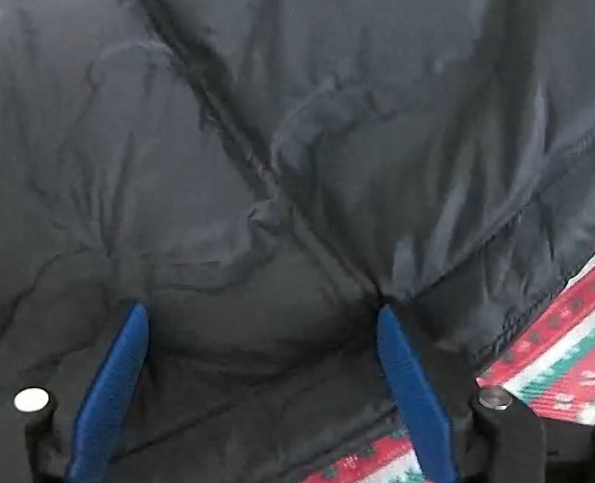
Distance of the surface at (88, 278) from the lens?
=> about 111mm
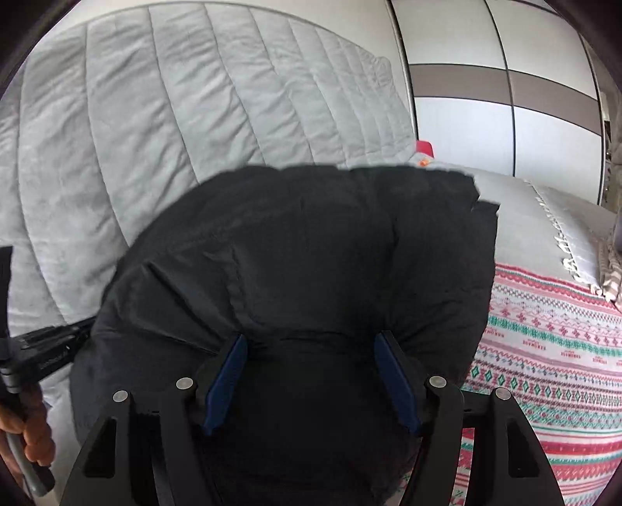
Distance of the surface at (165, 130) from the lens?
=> about 258mm
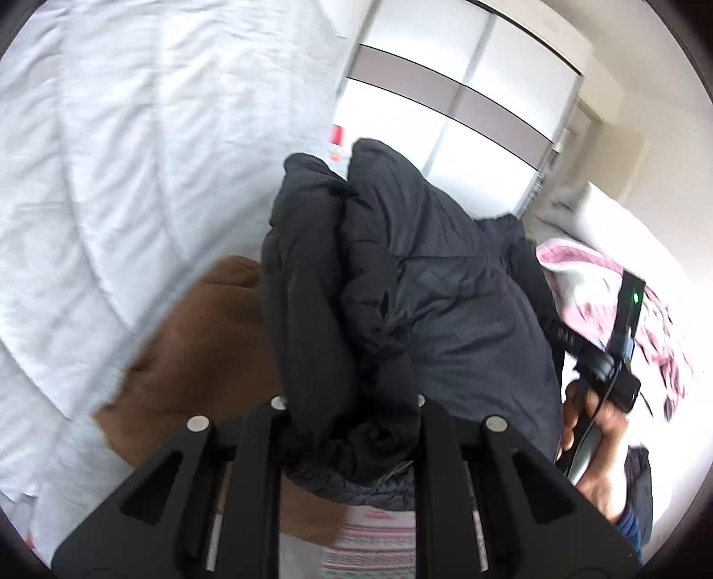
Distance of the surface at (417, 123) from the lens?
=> about 1745mm
